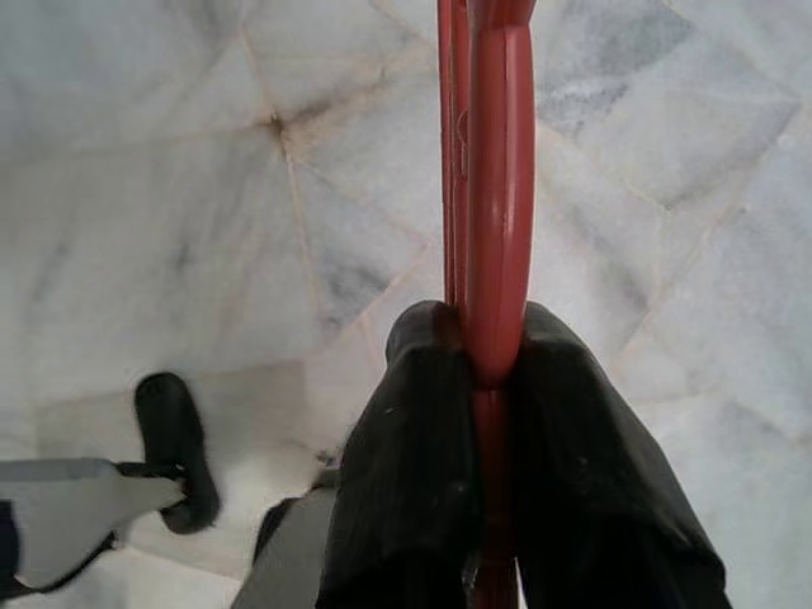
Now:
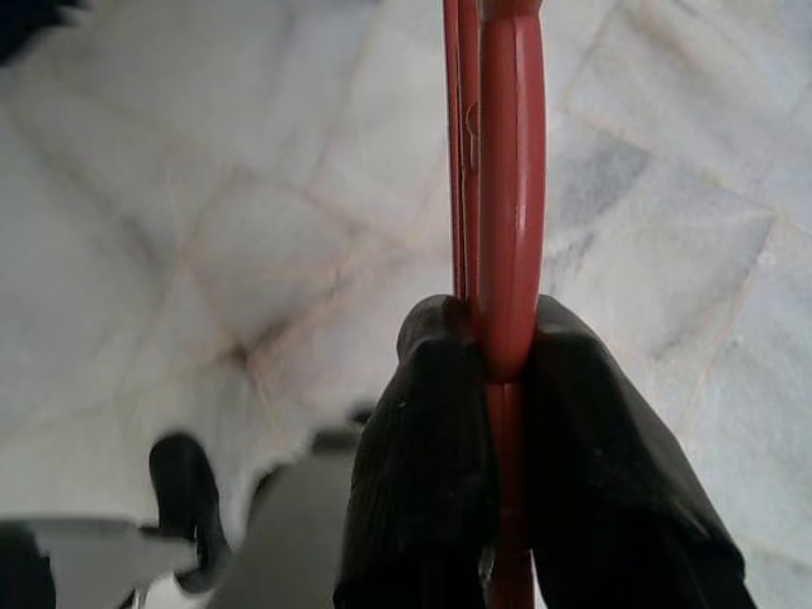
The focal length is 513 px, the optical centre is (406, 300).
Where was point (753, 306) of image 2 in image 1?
[765, 180]
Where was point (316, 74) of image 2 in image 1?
out of view
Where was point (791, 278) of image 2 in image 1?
[805, 162]
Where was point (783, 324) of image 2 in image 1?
[791, 202]
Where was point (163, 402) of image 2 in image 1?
[200, 152]
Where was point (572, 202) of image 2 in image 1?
[612, 53]
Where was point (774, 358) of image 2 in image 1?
[778, 231]
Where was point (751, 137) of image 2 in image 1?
[791, 29]
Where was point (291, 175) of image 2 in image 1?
out of view
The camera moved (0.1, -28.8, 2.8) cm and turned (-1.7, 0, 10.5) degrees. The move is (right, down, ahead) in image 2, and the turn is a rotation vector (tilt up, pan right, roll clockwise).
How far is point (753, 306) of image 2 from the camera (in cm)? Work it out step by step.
In image 1: (765, 180)
Lens distortion: small
Corrected for the turn = (765, 180) rotated by (1.7, 0, -10.5) degrees = (739, 100)
Shift in y = 100 − 306 = -206 px
Pixels from centre = 100 − 300 = -200 px
Depth = (focal length × move down − pixels from centre × move ahead) / shift = (513 × (-28.8) − (-200) × 2.8) / (-206) = (-14774.4 − (-560)) / (-206) = -14214.4 / (-206) = 69.0 cm
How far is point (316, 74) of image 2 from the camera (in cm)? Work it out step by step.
In image 1: out of view, so can't triangulate
Estimated depth ≈ 68.7 cm
